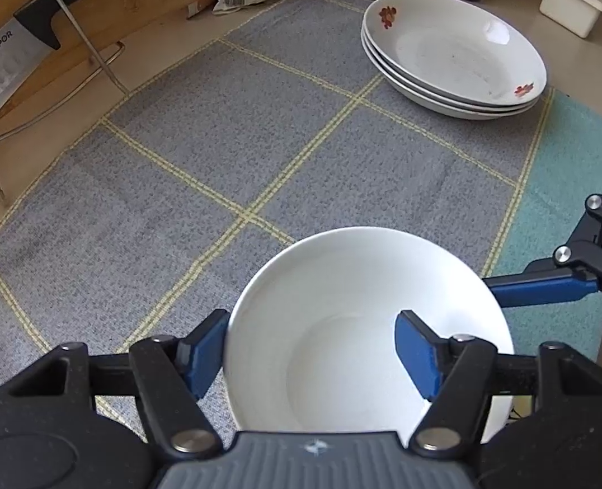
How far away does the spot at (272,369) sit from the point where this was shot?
~0.154 m
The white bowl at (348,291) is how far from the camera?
~0.169 m
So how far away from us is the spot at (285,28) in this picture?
~0.397 m
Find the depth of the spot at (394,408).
~0.158 m
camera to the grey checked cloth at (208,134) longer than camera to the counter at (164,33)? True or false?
False
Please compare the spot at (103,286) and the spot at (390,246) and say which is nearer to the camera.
The spot at (390,246)
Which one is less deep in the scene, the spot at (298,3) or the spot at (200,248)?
The spot at (200,248)
